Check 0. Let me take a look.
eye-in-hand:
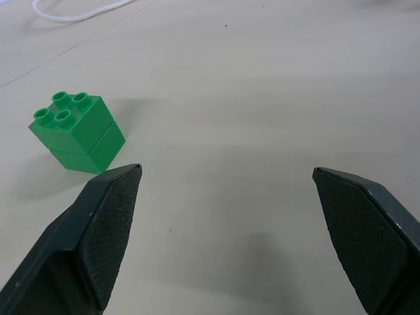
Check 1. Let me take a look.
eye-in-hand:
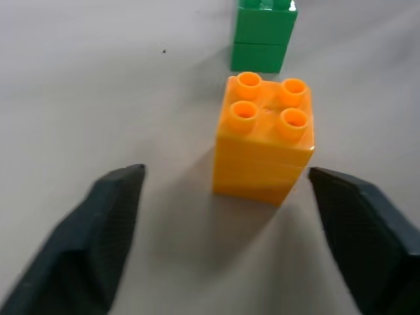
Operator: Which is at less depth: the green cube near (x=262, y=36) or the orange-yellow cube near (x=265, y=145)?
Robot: The orange-yellow cube.
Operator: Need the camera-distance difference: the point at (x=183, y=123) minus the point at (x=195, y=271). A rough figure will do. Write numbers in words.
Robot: Four centimetres.
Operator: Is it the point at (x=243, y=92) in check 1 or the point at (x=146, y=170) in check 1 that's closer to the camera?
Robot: The point at (x=243, y=92) in check 1.
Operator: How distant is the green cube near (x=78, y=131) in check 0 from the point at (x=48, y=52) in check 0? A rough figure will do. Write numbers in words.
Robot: Twenty-seven centimetres.
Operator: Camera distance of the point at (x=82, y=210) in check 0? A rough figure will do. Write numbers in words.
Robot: Six centimetres.
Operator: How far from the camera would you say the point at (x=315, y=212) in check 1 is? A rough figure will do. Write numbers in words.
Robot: Ten centimetres.
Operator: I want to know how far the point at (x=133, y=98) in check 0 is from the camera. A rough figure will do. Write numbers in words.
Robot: Twenty-two centimetres.
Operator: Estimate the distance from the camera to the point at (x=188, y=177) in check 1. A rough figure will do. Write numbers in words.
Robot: Eleven centimetres.
